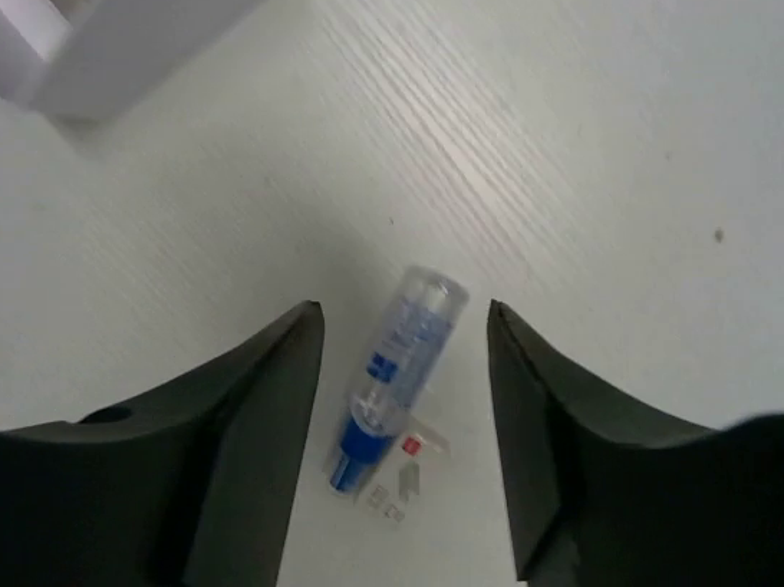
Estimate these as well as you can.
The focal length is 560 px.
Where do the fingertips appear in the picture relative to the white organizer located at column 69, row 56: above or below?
below
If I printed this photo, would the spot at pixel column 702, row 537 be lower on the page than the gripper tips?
yes
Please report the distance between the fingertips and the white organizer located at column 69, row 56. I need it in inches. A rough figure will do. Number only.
7
